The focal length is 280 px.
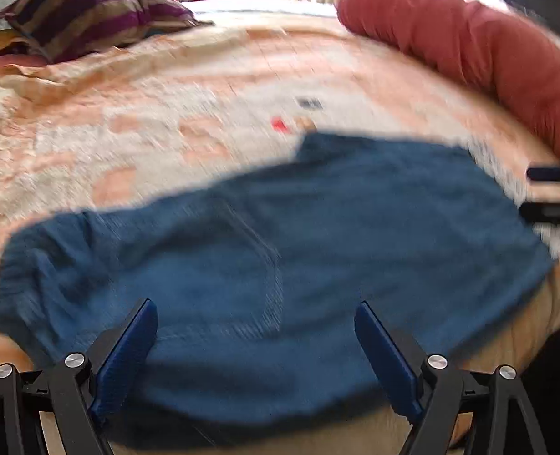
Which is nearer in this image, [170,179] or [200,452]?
[200,452]

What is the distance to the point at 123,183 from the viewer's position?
0.225 m

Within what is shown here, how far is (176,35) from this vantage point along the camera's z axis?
1.939 feet

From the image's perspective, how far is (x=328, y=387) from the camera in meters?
0.114

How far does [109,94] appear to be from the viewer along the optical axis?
34.8cm

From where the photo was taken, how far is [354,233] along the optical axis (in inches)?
7.56

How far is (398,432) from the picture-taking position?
0.393ft

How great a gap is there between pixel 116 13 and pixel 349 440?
0.805m

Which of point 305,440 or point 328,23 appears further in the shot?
point 328,23

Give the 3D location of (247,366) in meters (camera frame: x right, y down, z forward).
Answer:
(-0.014, 0.063, 0.115)

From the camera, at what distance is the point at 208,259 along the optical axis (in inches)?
6.13

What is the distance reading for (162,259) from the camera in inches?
5.79

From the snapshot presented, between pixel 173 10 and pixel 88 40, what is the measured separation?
32.7 centimetres

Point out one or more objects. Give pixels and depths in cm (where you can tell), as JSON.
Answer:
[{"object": "purple striped pillow", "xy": [95, 17], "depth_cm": 38.2}, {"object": "red rolled blanket", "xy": [486, 53]}]

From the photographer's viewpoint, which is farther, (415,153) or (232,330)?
(415,153)

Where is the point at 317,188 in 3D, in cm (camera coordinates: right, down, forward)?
(2.8, -2.9, 20.7)

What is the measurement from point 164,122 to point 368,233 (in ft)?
0.855

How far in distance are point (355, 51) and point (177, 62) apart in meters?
0.437
